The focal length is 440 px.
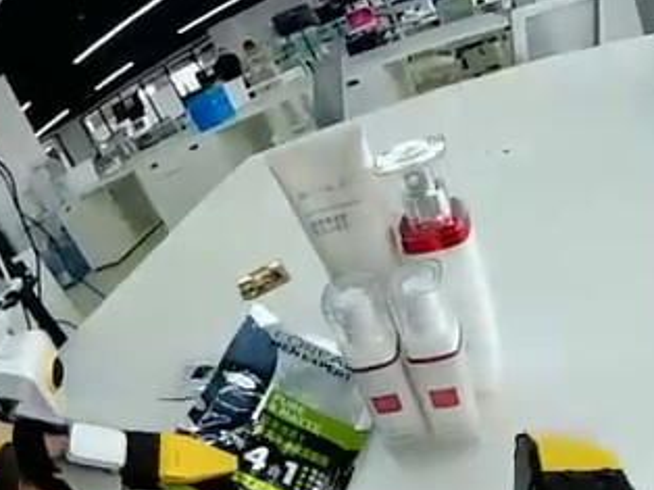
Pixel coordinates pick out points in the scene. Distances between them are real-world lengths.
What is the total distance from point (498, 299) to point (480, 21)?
273.0 centimetres

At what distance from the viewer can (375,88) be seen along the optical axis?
2.29m

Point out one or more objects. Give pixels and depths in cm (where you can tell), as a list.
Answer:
- green-and-black sachet (271,441): 24.5 cm
- white tube (330,199): 23.6 cm
- red-collared pump bottle (440,259)

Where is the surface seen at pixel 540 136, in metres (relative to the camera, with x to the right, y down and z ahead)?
(0.318, -0.157, 0.579)

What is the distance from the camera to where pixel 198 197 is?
2900 mm

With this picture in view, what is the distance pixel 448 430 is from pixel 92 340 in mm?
572

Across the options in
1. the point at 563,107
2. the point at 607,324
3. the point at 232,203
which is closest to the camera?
the point at 607,324

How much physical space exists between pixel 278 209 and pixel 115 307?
330 millimetres

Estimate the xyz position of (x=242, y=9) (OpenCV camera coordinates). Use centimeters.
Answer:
(-99.8, -304.8, 501.8)

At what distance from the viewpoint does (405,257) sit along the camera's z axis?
233 millimetres

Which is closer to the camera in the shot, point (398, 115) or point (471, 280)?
point (471, 280)

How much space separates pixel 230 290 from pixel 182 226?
1.449ft

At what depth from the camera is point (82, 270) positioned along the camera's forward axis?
354.0cm

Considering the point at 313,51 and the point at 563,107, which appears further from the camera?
the point at 313,51

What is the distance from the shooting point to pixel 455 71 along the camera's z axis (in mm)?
3870

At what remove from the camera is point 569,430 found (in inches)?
8.37

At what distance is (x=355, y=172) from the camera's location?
22.6 cm

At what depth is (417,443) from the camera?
0.798ft
